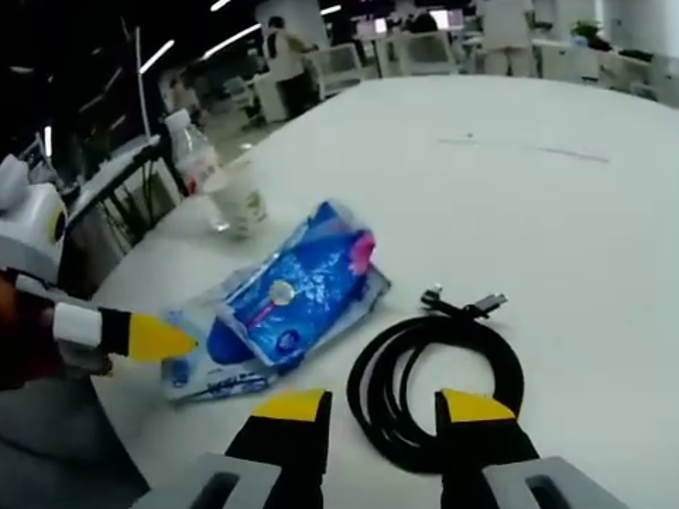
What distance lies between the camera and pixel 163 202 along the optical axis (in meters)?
1.675

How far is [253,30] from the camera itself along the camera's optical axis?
336.2 centimetres

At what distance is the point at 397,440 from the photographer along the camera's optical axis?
148 millimetres

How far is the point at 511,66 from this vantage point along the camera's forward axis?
192.1 centimetres

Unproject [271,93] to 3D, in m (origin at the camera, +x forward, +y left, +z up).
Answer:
(3.204, 0.871, 1.936)

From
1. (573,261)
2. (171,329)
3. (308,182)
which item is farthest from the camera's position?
(308,182)

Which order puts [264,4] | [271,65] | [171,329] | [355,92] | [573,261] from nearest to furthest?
[171,329]
[573,261]
[355,92]
[271,65]
[264,4]

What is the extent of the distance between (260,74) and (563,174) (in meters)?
4.029

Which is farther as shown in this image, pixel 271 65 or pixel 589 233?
pixel 271 65

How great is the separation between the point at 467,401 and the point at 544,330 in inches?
5.13

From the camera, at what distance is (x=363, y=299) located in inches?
8.98

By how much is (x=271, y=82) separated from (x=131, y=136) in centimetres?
318.6

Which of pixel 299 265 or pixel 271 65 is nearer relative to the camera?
pixel 299 265

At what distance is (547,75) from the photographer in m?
1.916

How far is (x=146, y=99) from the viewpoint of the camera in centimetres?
44.1

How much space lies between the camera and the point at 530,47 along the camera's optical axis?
170.6 centimetres

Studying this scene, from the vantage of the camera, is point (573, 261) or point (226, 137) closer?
point (573, 261)

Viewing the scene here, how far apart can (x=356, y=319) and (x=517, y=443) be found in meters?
0.165

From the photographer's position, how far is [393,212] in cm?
32.8

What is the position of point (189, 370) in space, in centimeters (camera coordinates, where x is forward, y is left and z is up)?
(22.7, 13.4, -10.1)

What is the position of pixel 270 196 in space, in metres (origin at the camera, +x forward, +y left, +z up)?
(0.446, 0.107, 0.088)

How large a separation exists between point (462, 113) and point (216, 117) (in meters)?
4.316

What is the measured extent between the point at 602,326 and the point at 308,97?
3.405 meters
